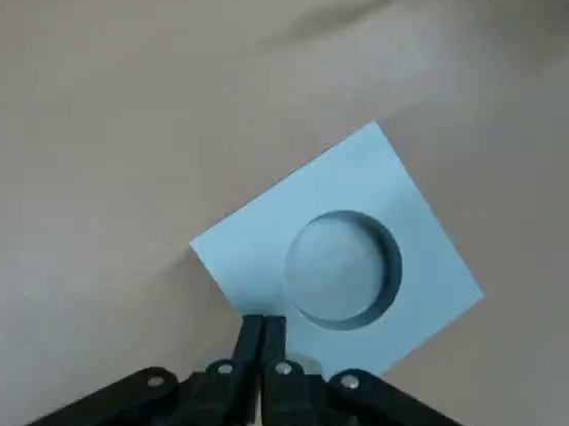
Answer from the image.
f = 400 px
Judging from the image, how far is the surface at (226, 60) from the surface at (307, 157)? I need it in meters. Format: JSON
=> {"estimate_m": 0.074}
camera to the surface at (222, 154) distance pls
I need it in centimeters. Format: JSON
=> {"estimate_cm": 23.6}
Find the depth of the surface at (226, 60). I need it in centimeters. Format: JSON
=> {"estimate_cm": 23.4}
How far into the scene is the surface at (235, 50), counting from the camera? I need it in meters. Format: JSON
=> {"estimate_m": 0.234}
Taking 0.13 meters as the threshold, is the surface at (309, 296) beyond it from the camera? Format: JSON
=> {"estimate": true}
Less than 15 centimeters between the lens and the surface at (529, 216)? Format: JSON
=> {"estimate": false}
